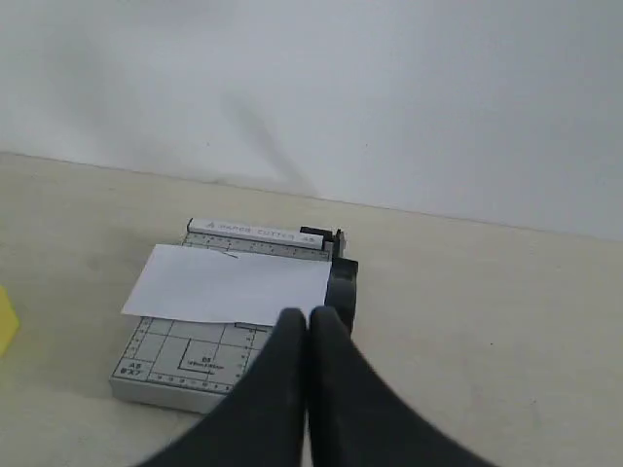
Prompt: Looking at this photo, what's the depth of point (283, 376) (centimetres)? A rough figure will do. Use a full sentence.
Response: In camera coordinates, point (283, 376) has a depth of 8 centimetres.

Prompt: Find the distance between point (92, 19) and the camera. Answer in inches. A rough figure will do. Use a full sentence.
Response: From the viewpoint of this photo, point (92, 19) is 23 inches away.

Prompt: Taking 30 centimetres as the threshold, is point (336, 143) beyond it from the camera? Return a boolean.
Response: true

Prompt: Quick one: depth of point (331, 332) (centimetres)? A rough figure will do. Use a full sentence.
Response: Relative to the camera, point (331, 332) sits at a depth of 10 centimetres.

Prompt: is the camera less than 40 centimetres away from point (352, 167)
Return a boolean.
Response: false

